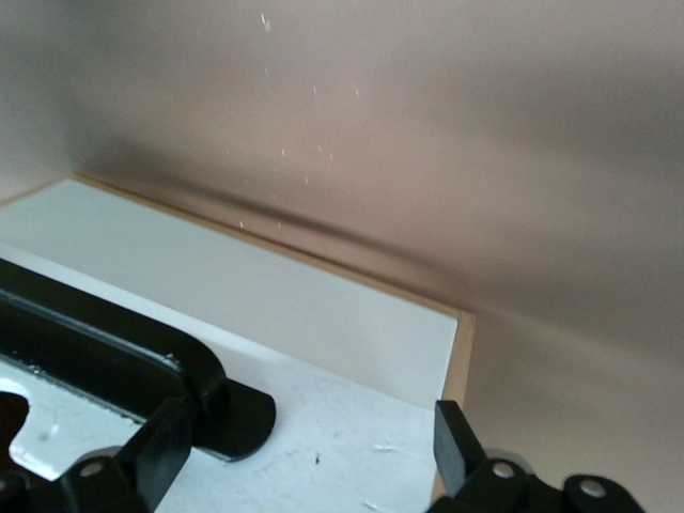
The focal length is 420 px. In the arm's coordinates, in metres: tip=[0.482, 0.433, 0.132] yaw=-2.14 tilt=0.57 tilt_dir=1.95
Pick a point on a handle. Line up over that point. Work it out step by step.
Handle: pixel (107, 354)
Going straight down, the gripper lands at: (395, 247)
Offset right in the image ≈ -0.087 m
Offset up in the image ≈ 0.016 m (measured in the arm's xy plane; from this camera angle, the point appears below the landing spot)
Image right, in the arm's axes = (cos(yaw), sin(yaw)) = (cos(-2.14), sin(-2.14)) = (-0.539, -0.842)
Image up, in the arm's axes = (-sin(yaw), cos(yaw)) = (0.842, -0.539)
Move = offset right × image right + offset up × image up = -0.087 × (-0.539, -0.842) + 0.016 × (0.842, -0.539) = (0.060, 0.065) m
Target = tip + move = (0.482, 0.433) + (0.060, 0.065) = (0.542, 0.498) m
Length of the move = √(0.060² + 0.065²) = 0.088 m
Lined up already (within 0.02 m)? 0.088 ≥ 0.02, so no
